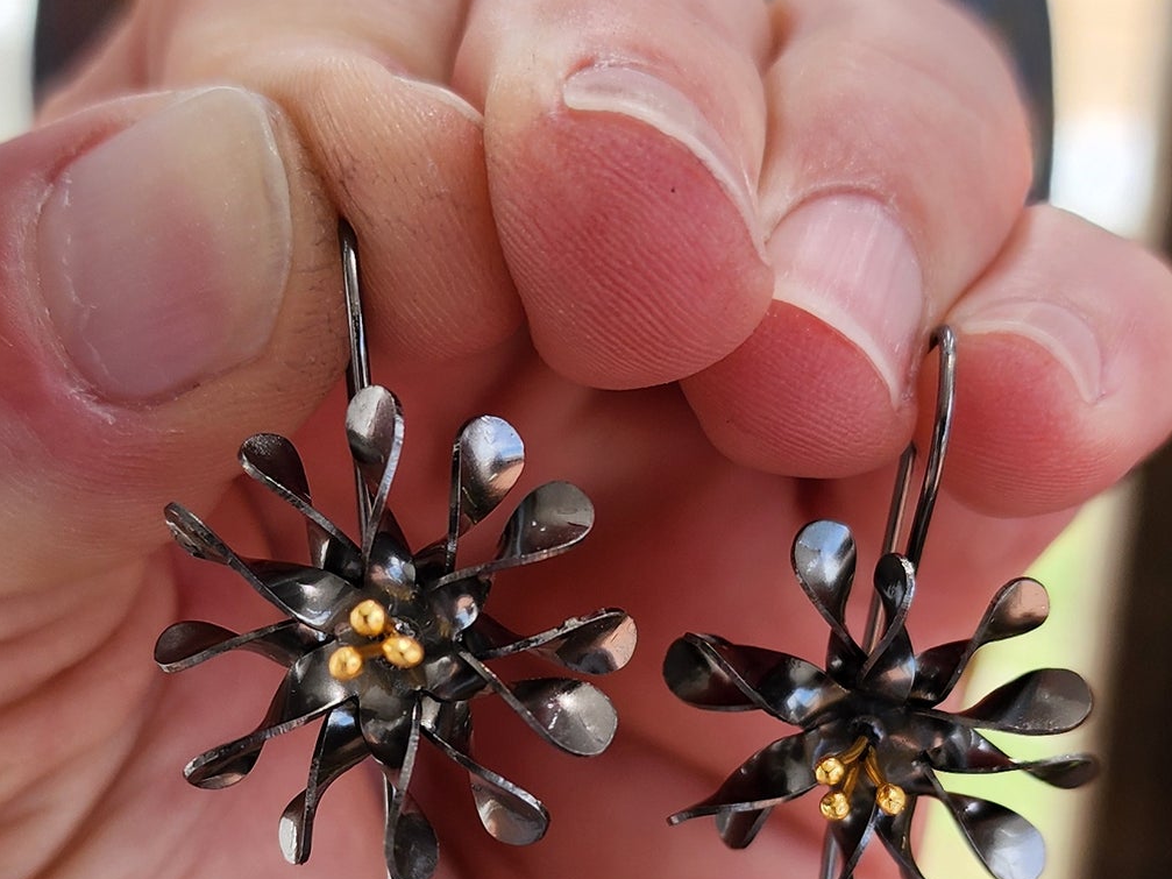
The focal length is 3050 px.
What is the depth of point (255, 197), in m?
0.181
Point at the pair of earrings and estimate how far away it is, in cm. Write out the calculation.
Pixel: (446, 658)
Edge pixels: (176, 626), (1084, 778)
Span in the image = sqrt((1084 - 176)^2 + (778 - 626)^2) = 921 px
Actual span ≈ 5.6 cm
Distance from the camera = focal length * actual span / span in the image = 3050 * 5.6 / 921 = 18.5 cm
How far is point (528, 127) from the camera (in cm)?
18.1
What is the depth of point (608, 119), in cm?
18.0
